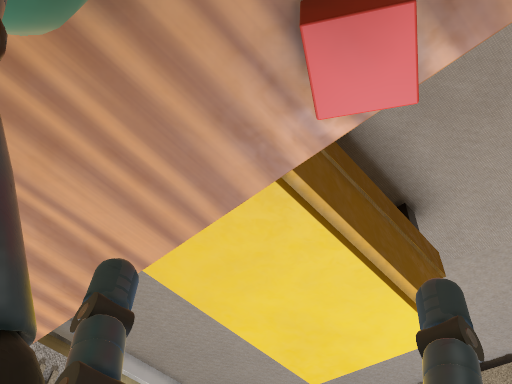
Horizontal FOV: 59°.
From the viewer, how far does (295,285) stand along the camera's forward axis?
1.098 metres

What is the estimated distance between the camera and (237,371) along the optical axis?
7.615 ft

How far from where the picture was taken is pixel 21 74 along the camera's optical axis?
1.225 ft

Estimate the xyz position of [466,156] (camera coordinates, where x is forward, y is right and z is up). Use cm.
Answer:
(139.6, 65.1, 11.0)

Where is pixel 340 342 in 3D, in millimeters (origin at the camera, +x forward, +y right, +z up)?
(1233, 231, -411)

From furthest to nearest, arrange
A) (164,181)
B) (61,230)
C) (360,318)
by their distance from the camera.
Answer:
(360,318), (61,230), (164,181)

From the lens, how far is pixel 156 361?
2328 mm

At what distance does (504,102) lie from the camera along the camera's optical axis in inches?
50.17

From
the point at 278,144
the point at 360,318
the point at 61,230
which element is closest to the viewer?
the point at 278,144

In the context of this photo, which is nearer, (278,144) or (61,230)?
(278,144)

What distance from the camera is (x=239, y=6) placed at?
32.4cm

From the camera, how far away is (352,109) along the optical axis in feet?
1.026

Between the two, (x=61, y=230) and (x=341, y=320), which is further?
(x=341, y=320)

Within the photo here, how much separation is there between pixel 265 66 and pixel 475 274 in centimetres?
165.4

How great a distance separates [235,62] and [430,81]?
1.053 m

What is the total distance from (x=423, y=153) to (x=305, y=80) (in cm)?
115.3

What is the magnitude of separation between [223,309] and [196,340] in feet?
3.568

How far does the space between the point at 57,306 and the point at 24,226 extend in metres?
0.142

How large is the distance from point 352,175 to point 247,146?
2.619ft

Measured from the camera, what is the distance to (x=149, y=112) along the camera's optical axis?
1.266ft

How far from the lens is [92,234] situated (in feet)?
1.602

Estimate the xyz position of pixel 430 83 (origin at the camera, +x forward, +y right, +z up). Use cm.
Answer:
(125.8, 48.6, 30.2)

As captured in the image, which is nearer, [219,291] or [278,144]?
[278,144]
